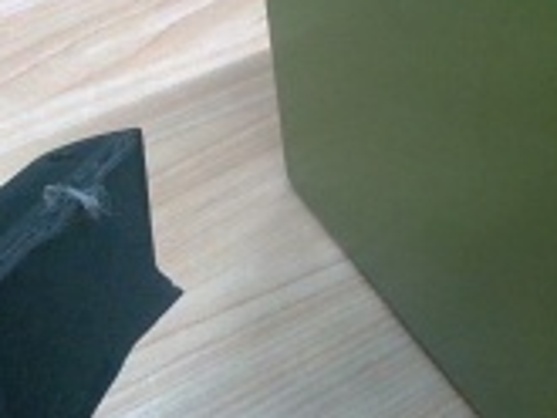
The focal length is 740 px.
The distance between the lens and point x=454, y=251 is 15 cm.
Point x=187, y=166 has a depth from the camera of 25 cm.
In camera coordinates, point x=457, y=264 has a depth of 15 cm.
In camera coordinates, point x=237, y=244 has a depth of 23 cm.
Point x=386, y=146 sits 16 cm from the camera.
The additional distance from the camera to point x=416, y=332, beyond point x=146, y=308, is 10 cm.
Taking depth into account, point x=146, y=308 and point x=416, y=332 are 11 cm apart.
